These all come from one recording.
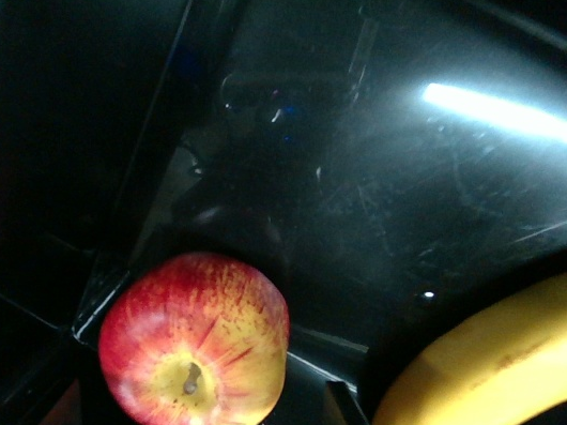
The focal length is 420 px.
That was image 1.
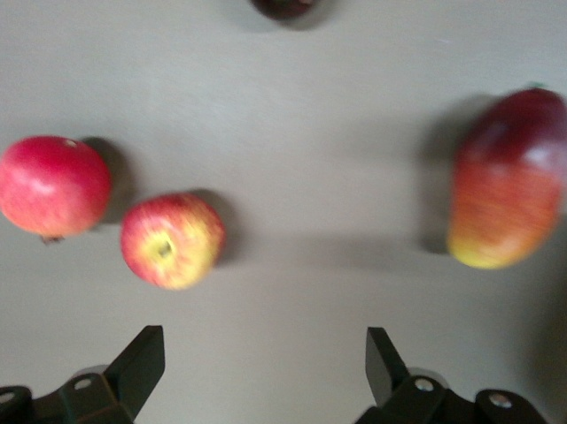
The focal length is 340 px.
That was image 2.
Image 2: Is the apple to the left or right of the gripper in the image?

left

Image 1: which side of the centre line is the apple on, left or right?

left

